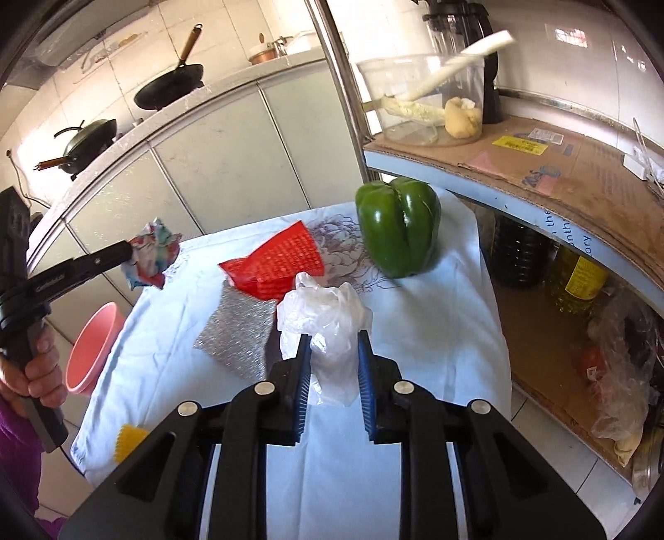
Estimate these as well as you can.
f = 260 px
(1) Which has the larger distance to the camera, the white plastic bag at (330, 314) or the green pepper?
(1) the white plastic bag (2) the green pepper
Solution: (2) the green pepper
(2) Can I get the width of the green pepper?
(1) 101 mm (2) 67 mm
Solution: (2) 67 mm
